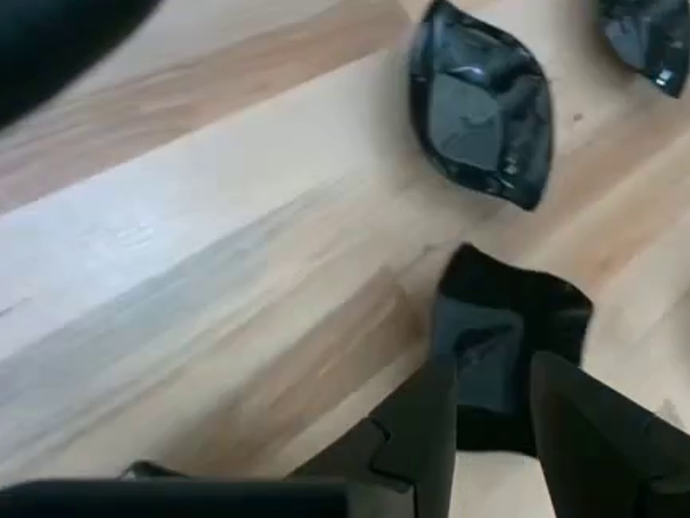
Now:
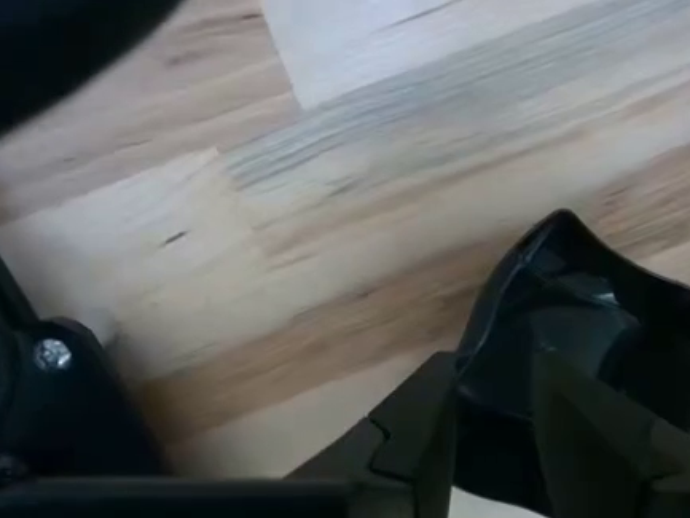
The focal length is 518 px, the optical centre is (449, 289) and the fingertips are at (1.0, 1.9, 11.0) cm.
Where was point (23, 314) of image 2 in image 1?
out of view
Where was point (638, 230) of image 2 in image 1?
[260, 433]
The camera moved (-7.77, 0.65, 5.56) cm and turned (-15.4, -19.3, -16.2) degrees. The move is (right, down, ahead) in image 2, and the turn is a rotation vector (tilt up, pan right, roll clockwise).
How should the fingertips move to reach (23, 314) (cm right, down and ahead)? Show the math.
Match in image 1: out of view, so can't triangulate
Estimated depth ≈ 15.7 cm
Right of the camera ≈ -13.1 cm
Down from the camera ≈ 0.8 cm
From the fingertips = (right, down, depth) - fingertips = (-13.1, 0.8, 15.7) - (1.0, 1.9, 11.0) = (-14.1, -1.1, 4.7) cm
Is that point where the fingertips would close? no
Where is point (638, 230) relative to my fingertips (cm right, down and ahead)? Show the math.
Match in image 1: (260, 433)
Lens distortion: small
With the camera's turn undone = (260, 433) rotated by (15.4, 19.3, 16.2) degrees = (433, 257)
Shift in x = 433 - 638 = -205 px
Pixels from centre = 433 - 449 = -16 px
Depth = (focal length × move right - pixels from centre × move ahead) / shift = (518 × (-7.77) - (-16) × 5.56) / (-205) = (-4024.86 - (-88.96)) / (-205) = -3935.9 / (-205) = 19.2 cm
Right of the camera = (x - centre x) × depth / focal length = (638 - 449) × 19.2 / 518 = 7.0 cm
Down from the camera = (y - centre y) × depth / focal length = (230 - 289) × 19.2 / 518 = -2.2 cm
From the fingertips = (right, down, depth) - fingertips = (7.0, -2.2, 19.2) - (1.0, 1.9, 11.0) = (6.0, -4.1, 8.2) cm
Is that point where the fingertips would close? no
